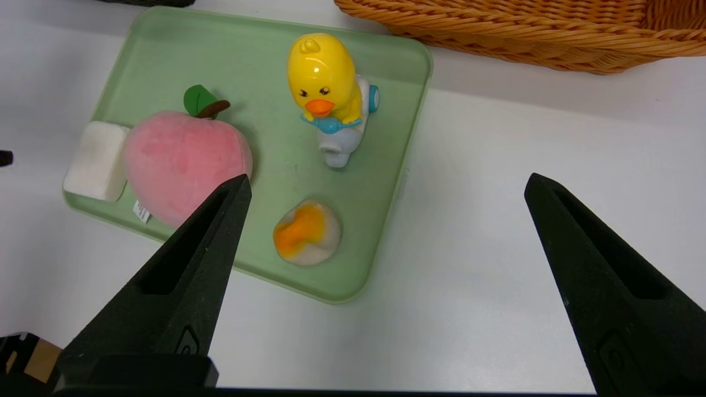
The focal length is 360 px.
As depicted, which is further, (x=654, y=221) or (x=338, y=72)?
(x=654, y=221)

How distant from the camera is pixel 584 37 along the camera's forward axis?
247 millimetres

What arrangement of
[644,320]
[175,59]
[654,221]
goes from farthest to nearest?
[175,59]
[654,221]
[644,320]

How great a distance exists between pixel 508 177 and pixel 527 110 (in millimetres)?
69

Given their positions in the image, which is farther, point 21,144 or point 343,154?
point 21,144

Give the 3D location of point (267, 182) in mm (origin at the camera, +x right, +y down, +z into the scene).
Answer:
(-92, -19, 372)

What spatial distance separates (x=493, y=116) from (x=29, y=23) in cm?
65.1

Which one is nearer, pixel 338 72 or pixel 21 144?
pixel 338 72

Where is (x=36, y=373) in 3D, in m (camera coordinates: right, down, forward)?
(-0.452, 0.244, 0.502)

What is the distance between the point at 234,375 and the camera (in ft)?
1.10

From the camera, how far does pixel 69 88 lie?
46.8cm

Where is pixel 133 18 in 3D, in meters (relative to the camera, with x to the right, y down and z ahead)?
(-0.298, -0.244, 0.474)

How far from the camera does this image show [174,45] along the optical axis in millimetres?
444

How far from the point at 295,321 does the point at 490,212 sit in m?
0.20

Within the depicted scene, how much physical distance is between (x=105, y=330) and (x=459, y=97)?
348 millimetres

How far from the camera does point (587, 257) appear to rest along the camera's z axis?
0.08m

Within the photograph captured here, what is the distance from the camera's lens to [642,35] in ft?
0.78

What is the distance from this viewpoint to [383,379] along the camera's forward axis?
12.06 inches

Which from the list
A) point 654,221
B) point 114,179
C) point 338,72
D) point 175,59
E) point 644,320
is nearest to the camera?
point 644,320

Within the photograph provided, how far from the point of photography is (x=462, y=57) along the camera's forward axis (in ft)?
1.18

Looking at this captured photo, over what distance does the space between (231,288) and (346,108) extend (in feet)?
0.69

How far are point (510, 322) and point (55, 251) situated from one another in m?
0.49

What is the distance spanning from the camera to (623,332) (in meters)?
0.07
